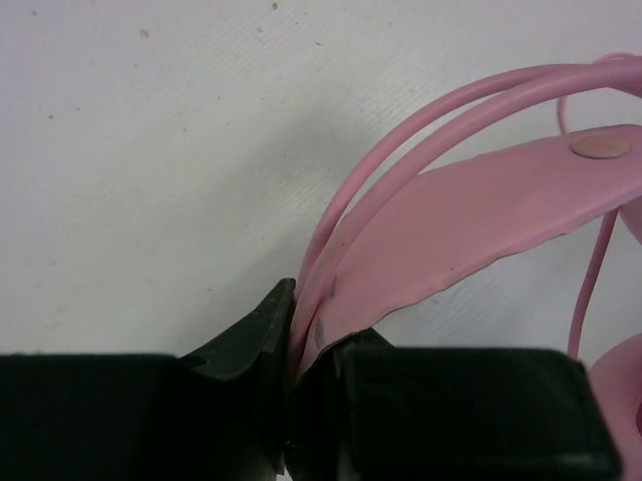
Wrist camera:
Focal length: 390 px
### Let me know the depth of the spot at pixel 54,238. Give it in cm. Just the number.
29.7

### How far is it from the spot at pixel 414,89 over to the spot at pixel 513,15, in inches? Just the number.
4.6

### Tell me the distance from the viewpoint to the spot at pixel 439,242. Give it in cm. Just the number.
8.8

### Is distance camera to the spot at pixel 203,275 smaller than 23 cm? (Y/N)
N

